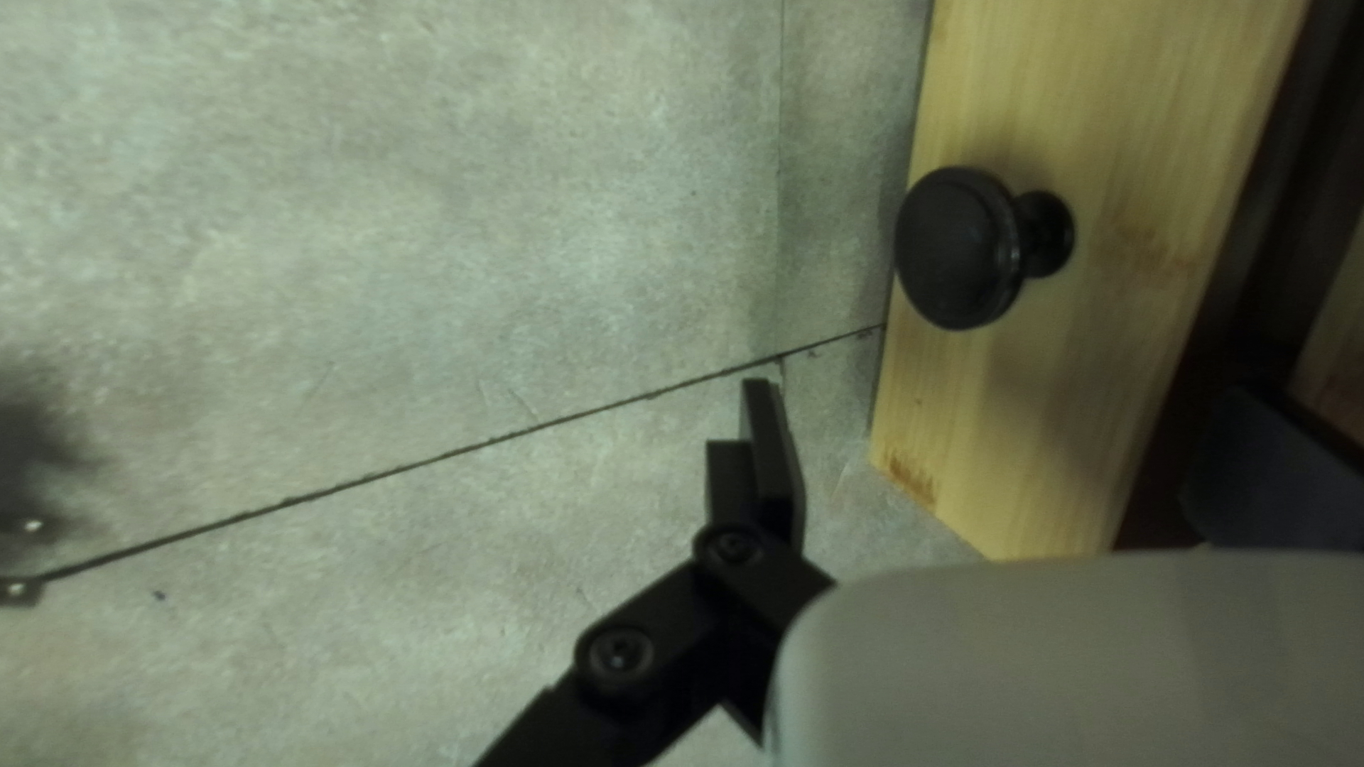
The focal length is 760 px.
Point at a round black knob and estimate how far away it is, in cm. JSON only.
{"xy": [982, 238], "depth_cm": 13.3}
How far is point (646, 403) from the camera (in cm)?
18.3
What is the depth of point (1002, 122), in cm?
15.3
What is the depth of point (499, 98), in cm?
13.9
